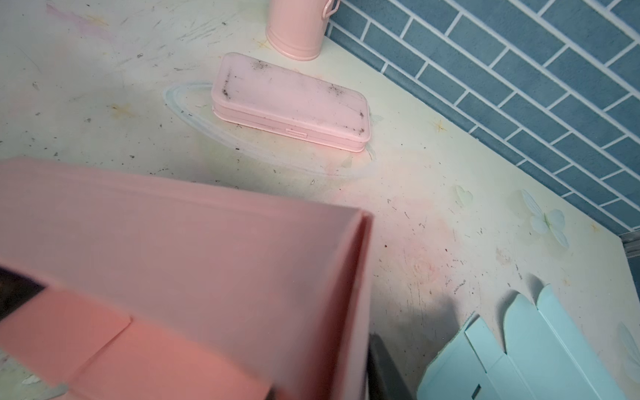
Along the viewing direction, how far away is the spot at pixel 285,186?
Options: 15.5 cm | 30.5 cm | 7.9 cm | 4.0 cm
=> 30.5 cm
Need depth of the spot at pixel 203,146 from the camera.
Options: 15.2 cm | 29.6 cm
=> 29.6 cm
Tell me how far into the scene the spot at pixel 414,234 sits, measured from the camera.
Options: 17.6 cm | 33.2 cm
=> 33.2 cm
How far would I have to move to get from the spot at pixel 305,351 to the spot at pixel 414,234 in a straight line?
Options: 57.3 cm | 28.6 cm
=> 28.6 cm
